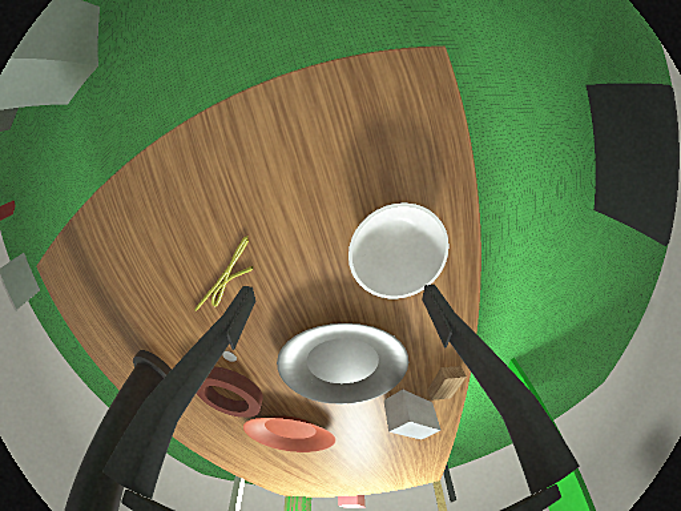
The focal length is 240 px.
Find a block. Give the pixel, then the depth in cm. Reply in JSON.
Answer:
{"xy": [446, 382], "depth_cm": 28.2}

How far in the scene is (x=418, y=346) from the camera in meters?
0.28

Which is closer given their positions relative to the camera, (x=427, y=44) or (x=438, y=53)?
(x=438, y=53)

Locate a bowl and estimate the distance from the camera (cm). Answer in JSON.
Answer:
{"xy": [398, 250], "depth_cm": 21.7}

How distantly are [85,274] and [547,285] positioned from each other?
1.85 meters

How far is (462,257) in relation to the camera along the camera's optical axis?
22.6cm

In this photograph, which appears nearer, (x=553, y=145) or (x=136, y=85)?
(x=136, y=85)

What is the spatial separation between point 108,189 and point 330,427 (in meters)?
0.51

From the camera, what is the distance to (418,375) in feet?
0.99

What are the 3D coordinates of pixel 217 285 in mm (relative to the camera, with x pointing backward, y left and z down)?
(-231, 131, 32)

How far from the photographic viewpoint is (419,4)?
1.700 ft

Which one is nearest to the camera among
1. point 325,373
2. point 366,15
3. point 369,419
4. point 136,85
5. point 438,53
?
point 438,53

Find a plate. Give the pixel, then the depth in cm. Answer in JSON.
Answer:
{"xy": [342, 363], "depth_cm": 28.0}

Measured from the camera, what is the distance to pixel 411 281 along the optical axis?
0.22 meters

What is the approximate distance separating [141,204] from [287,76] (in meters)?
0.20

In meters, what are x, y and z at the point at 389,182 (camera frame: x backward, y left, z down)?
(-0.196, -0.041, -0.062)

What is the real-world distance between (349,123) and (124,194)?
256 millimetres

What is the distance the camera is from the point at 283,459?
1.543ft

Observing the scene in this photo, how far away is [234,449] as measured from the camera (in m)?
0.46

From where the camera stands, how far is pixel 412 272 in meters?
0.22
